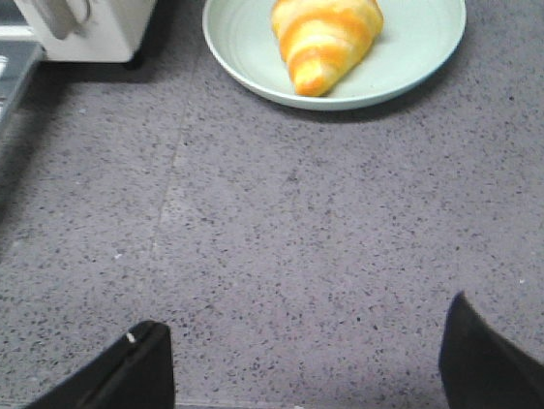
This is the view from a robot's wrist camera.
[request] How far is it, along the gripper's heading, from the fingertips to the pale green plate at (423,29), in centimetres? Roughly is fine. Just the number.
[reply] 30
[request] Is the bread at (326,36) sitting left or right of the fingertips?
[reply] right
[request] Estimate how much forward motion is left before the fingertips draw level with the bread at (326,36). (in centimetres) Roughly is fine. Just the number.
[reply] 26
[request] If the gripper were to line up with the pale green plate at (423,29), would it shift left or right?
[reply] right
